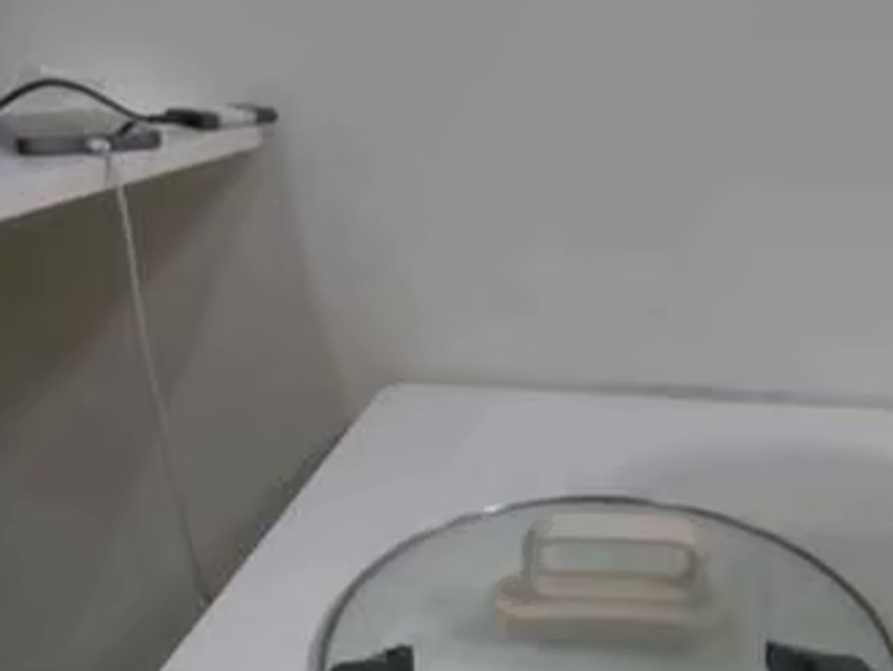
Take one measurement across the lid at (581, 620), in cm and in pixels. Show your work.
Actual size ≈ 28.3 cm
Edge pixels: (331, 620), (878, 620)
Size in the image = 878 - 331 = 547 px
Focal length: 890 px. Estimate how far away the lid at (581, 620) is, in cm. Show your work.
Depth = focal length · actual size / size in the image = 890 · 28.3 / 547 = 46.0 cm
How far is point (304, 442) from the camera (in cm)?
81.1
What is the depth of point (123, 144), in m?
0.542
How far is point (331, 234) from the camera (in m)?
0.731
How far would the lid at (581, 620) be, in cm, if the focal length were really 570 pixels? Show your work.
Depth = focal length · actual size / size in the image = 570 · 28.3 / 547 = 29.5 cm
